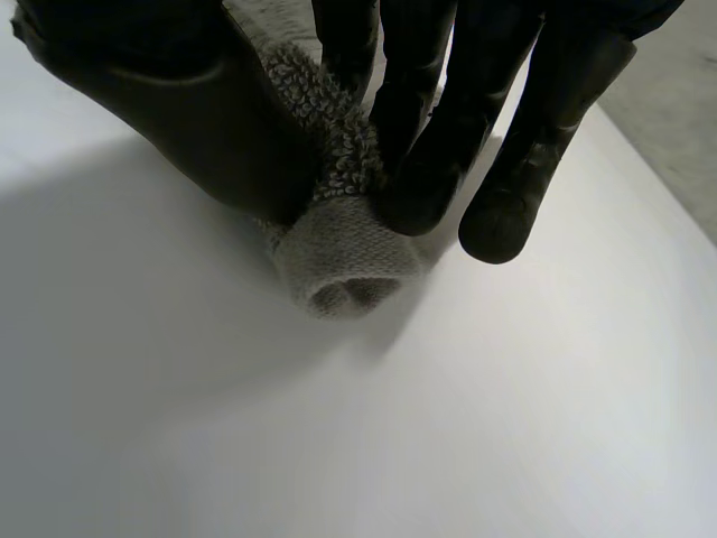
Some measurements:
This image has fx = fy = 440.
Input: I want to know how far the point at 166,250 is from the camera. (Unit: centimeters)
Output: 12.1 cm
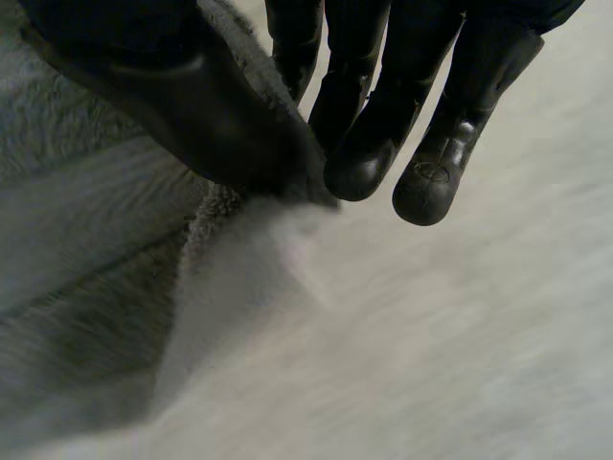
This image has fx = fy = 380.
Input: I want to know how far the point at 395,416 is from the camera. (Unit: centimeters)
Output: 51.1 cm
